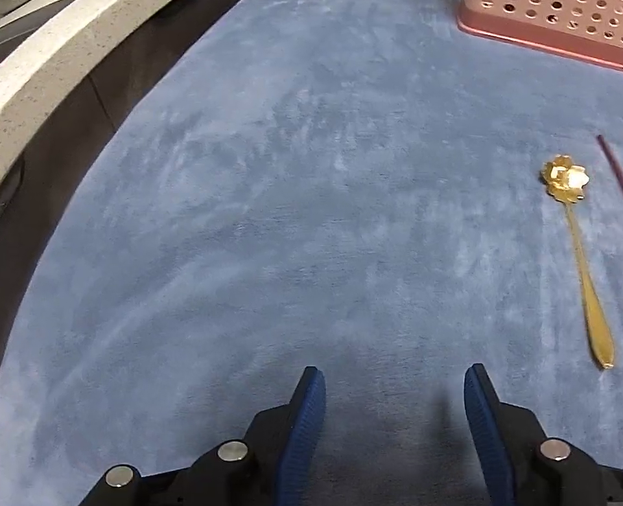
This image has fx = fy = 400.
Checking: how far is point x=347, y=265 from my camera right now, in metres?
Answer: 0.18 metres.
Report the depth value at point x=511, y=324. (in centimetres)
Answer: 15 centimetres.
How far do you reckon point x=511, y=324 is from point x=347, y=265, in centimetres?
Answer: 8 centimetres.
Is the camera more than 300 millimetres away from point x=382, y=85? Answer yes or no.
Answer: No.
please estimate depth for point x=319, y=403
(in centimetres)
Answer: 11 centimetres.
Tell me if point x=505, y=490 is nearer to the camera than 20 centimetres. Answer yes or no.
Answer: Yes.
